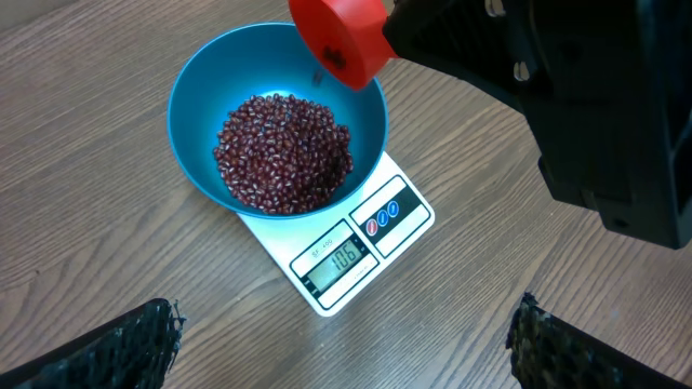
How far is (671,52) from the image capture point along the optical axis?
0.147 ft

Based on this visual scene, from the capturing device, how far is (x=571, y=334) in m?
0.074

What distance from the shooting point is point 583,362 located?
6.9 cm

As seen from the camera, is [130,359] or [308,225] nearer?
[130,359]

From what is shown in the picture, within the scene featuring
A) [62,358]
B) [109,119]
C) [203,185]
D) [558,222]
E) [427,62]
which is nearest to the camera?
[62,358]

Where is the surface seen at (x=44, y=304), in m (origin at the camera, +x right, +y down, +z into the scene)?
(-0.261, 0.094, 0.300)

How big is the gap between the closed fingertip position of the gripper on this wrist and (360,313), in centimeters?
25.1

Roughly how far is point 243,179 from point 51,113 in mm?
224

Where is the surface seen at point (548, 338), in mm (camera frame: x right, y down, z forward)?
(46, 33, 80)

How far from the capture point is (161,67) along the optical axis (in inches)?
14.87

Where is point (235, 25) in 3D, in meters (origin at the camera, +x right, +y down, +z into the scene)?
(-0.130, -0.198, 0.405)

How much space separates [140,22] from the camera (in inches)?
15.34

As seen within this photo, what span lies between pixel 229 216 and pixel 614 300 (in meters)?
0.414

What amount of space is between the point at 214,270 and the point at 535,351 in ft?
0.975

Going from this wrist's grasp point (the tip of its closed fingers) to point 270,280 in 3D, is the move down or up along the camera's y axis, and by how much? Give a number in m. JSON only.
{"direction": "down", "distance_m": 0.046}

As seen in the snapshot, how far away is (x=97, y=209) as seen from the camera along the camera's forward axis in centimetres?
32.8

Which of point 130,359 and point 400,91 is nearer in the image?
point 130,359

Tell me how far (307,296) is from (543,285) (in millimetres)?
247

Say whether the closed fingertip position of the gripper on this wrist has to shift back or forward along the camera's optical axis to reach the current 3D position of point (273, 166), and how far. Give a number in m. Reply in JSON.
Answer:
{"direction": "forward", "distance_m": 0.209}

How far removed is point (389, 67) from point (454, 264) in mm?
237

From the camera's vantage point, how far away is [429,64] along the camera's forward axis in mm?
132

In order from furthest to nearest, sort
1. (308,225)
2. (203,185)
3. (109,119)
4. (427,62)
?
(109,119) > (308,225) > (203,185) > (427,62)

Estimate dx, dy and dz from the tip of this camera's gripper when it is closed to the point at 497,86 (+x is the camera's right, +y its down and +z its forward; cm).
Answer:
(4.8, -6.8, 1.5)

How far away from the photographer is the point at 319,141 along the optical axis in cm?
32.2

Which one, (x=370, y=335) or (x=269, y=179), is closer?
(x=269, y=179)

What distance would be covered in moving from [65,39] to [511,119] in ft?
1.663

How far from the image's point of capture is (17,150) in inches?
13.12
